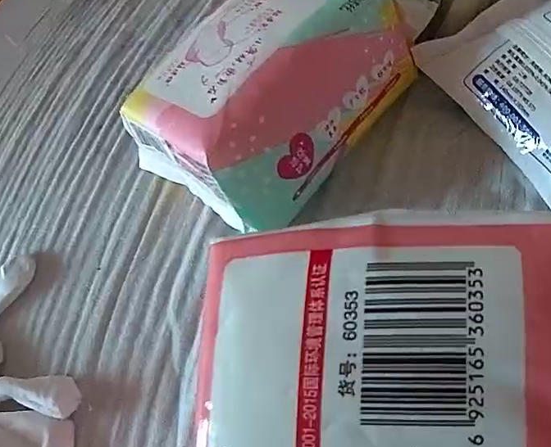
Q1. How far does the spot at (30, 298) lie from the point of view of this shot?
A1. 8.0 inches

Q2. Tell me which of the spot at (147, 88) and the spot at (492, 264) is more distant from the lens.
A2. the spot at (147, 88)

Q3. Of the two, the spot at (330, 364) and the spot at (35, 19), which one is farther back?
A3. the spot at (35, 19)

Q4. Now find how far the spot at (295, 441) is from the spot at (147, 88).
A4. 4.9 inches

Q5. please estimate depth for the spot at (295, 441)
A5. 3.4 inches

